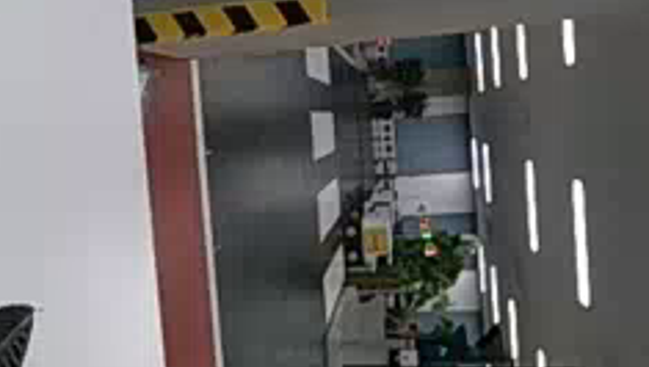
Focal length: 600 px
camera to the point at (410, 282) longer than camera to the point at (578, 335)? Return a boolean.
true

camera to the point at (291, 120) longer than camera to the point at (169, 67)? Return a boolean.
true

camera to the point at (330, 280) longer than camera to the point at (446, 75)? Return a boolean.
false

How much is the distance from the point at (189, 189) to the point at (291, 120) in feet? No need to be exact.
9 feet

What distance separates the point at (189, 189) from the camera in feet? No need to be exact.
10 feet

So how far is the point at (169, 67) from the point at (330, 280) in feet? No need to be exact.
16 feet

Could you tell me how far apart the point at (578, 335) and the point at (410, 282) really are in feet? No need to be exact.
10 feet

